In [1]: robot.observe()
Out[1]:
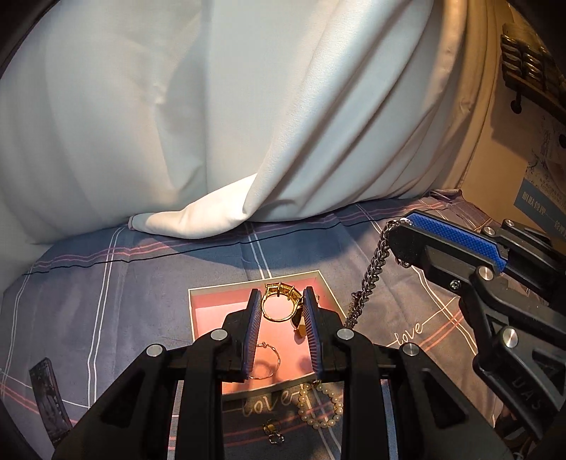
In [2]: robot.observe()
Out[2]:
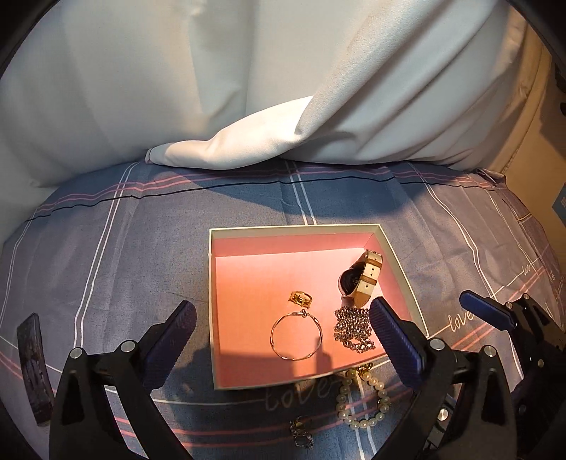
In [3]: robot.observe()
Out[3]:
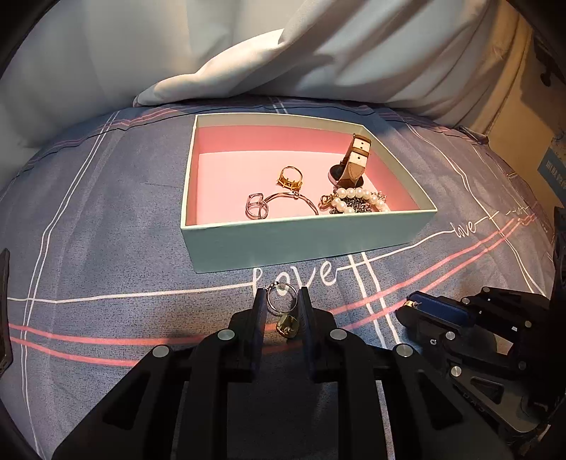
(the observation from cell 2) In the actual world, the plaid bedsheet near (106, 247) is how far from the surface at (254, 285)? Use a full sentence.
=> The real-world distance between the plaid bedsheet near (106, 247) and the surface at (254, 285) is approximately 22.4 cm.
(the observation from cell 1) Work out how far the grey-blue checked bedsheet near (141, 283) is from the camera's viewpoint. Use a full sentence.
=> Measured from the camera, the grey-blue checked bedsheet near (141, 283) is 32.1 cm away.
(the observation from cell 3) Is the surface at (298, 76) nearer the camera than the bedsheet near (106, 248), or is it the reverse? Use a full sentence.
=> Checking the surface at (298, 76) against the bedsheet near (106, 248), the one with less depth is the bedsheet near (106, 248).
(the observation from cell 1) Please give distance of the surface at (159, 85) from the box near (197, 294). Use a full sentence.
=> The box near (197, 294) lies at a distance from the surface at (159, 85) of about 32.4 cm.
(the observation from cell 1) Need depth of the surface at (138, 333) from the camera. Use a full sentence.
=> The surface at (138, 333) lies at roughly 25.3 cm from the camera.
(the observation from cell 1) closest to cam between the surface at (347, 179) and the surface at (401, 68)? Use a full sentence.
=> Weighing the surface at (347, 179) against the surface at (401, 68) for camera distance, the nearer is the surface at (401, 68).
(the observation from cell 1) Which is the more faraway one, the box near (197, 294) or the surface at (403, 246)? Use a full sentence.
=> Between the box near (197, 294) and the surface at (403, 246), the object deeper in the scene is the box near (197, 294).
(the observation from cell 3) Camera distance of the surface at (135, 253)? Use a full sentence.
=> The surface at (135, 253) appears at a camera distance of 13.9 cm.
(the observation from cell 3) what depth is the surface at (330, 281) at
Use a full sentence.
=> The picture puts the surface at (330, 281) at a depth of 15.6 cm.
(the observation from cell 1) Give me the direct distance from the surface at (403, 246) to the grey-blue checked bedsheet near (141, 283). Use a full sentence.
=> As the crow flies, the surface at (403, 246) to the grey-blue checked bedsheet near (141, 283) is 39.0 cm.
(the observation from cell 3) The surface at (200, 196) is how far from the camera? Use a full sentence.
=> In camera coordinates, the surface at (200, 196) has a depth of 18.1 cm.
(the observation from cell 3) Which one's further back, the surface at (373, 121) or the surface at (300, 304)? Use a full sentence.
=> Looking at the surface at (373, 121) and the surface at (300, 304), the one further back is the surface at (373, 121).
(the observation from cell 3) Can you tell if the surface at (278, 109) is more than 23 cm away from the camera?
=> yes
